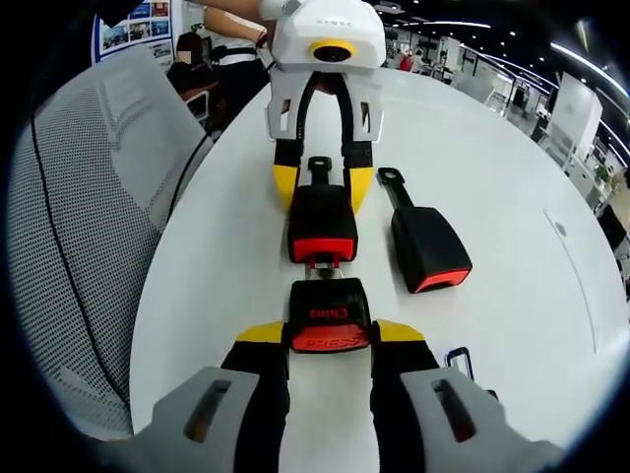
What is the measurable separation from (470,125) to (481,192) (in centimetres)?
33.0

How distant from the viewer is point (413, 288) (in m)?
0.142

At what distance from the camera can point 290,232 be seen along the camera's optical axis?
0.150 m

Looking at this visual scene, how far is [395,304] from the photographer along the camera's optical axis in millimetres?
145

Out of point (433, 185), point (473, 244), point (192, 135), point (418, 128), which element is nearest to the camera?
point (473, 244)

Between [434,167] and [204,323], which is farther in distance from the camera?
[434,167]

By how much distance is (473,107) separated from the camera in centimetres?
56.5

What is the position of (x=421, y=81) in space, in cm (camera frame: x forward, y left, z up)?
(75.7, -50.7, 77.8)

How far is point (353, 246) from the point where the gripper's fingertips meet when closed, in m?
0.061

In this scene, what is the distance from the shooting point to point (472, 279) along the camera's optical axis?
15.6 cm

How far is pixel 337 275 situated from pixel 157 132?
300 mm

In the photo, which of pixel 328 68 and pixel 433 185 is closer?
pixel 328 68

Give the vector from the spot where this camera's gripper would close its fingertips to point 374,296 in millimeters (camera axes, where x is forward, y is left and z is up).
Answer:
(24, -36, 16)

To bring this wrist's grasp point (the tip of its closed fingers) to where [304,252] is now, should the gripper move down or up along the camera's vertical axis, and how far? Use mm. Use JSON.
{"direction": "up", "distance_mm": 49}

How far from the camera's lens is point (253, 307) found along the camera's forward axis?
141 millimetres

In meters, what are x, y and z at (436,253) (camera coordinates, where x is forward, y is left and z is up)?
(0.136, -0.084, -0.014)

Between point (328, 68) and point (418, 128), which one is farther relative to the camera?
point (418, 128)

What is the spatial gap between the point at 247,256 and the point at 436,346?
0.168m

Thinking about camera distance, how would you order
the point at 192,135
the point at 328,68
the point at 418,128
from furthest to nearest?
the point at 418,128 > the point at 192,135 > the point at 328,68

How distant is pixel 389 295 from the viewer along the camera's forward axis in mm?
149

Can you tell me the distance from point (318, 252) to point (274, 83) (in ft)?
0.452

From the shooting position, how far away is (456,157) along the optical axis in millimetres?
292

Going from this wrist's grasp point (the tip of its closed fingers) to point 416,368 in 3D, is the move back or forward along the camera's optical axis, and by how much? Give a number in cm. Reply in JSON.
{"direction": "back", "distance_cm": 6.4}

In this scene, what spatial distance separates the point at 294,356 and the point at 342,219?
10.3 cm

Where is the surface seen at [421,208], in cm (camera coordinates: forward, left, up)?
(17.3, -9.1, 2.4)

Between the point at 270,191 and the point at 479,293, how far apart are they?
0.782 feet

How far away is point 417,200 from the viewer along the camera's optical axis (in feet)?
0.717
